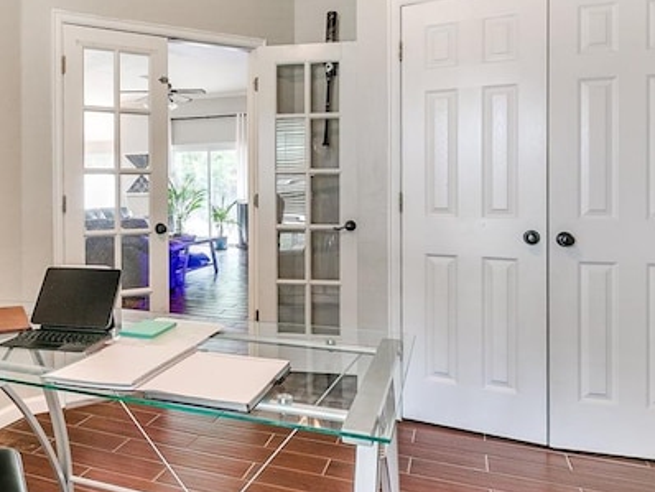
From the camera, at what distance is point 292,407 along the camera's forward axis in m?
1.10

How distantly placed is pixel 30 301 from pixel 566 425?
2.49m

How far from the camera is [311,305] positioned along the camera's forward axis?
3337mm

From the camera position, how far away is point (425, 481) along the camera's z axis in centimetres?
225

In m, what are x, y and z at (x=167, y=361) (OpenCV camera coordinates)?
(-0.39, 0.28, 1.27)

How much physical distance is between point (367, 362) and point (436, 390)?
4.85 feet

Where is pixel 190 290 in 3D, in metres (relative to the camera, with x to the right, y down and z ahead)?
(-1.74, 0.55, 6.51)

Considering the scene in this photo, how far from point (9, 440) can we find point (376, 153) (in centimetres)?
226

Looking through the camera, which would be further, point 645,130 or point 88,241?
point 88,241

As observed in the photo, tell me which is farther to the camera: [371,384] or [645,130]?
[645,130]

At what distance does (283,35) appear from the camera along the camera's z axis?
3400mm

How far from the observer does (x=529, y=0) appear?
243cm

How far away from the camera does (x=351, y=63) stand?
307 cm

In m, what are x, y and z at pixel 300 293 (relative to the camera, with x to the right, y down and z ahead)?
(-0.18, 0.29, 3.34)

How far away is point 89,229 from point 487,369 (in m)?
2.21

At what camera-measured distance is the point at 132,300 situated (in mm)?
3036

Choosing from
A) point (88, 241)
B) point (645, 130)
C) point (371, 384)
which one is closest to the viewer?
point (371, 384)

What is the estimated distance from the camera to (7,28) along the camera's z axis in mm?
2447

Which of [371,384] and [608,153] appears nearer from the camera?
[371,384]

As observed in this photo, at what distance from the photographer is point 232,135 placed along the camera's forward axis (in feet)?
29.6

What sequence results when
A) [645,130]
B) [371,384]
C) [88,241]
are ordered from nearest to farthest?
[371,384]
[645,130]
[88,241]

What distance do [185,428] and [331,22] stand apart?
8.24 feet

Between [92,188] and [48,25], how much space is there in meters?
0.90
